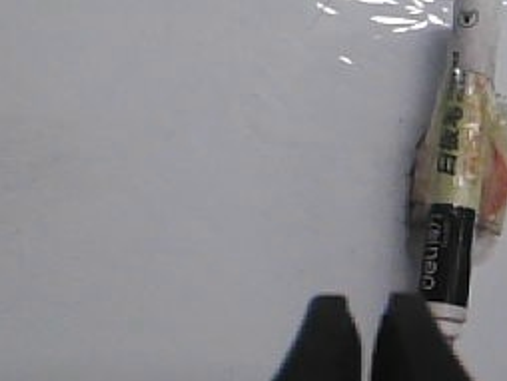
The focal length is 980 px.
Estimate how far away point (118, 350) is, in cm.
28.1
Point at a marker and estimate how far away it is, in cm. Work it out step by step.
Location: (462, 164)
Edge pixels: (422, 148), (506, 148)
Span in the image = 506 - 422 = 84 px
Real span ≈ 2.6 cm
Depth = focal length · real span / span in the image = 980 · 2.6 / 84 = 30.3 cm
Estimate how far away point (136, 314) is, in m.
0.28
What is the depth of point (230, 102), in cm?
31.1
